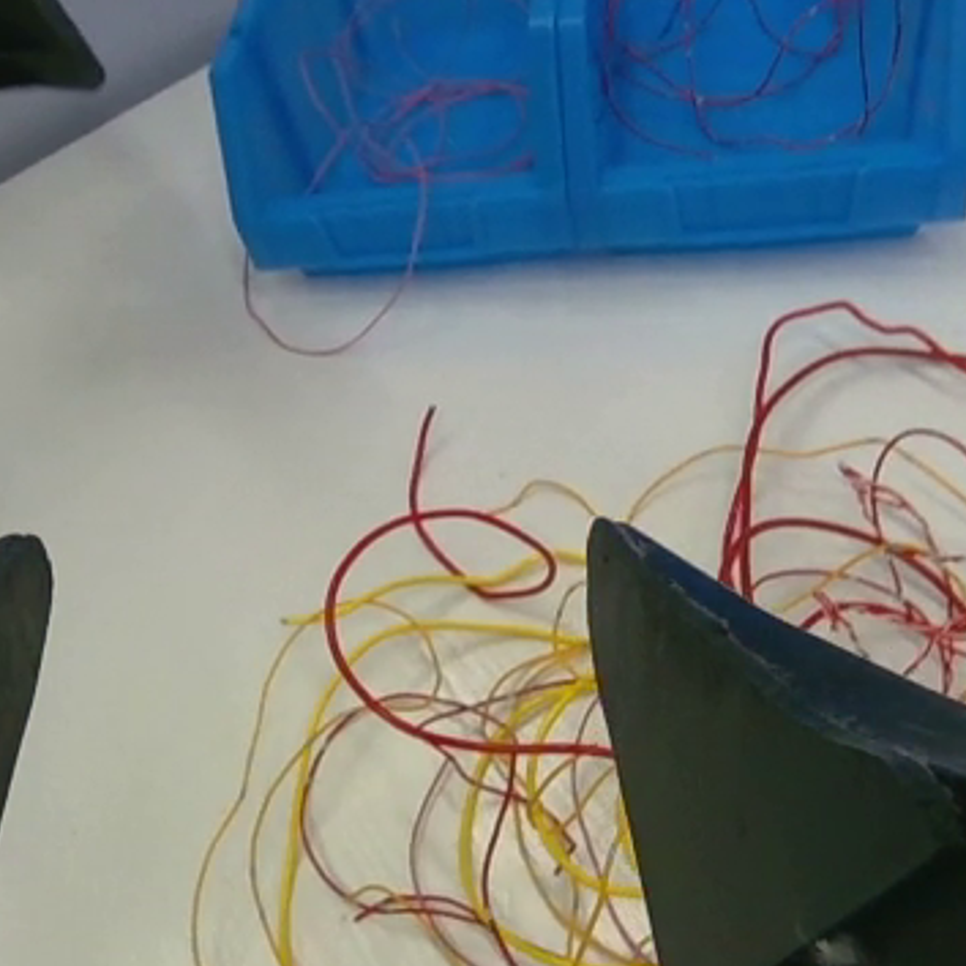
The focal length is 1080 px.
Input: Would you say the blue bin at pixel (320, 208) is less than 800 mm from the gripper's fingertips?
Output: Yes
